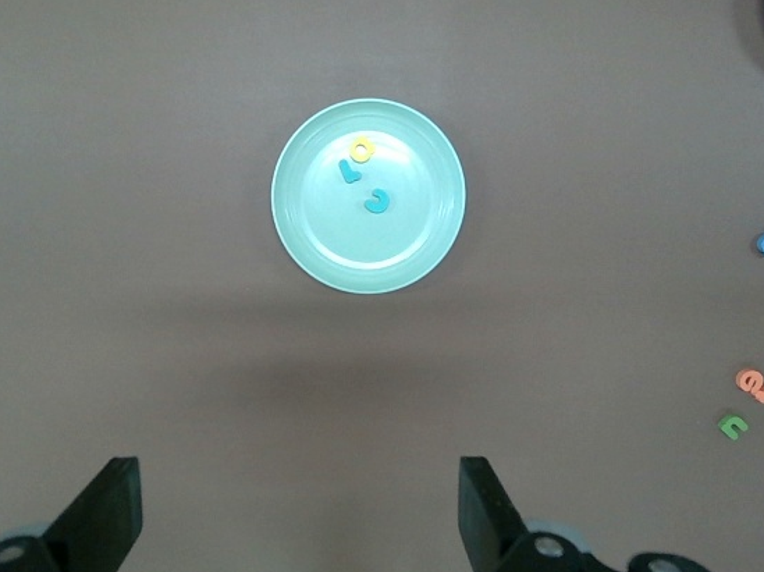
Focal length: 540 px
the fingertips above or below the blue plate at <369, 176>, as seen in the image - below
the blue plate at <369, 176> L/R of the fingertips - right
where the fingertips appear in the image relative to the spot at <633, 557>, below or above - above
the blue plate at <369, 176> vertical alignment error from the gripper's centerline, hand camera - up: 4.7 in
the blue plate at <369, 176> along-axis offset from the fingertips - 16.1 in
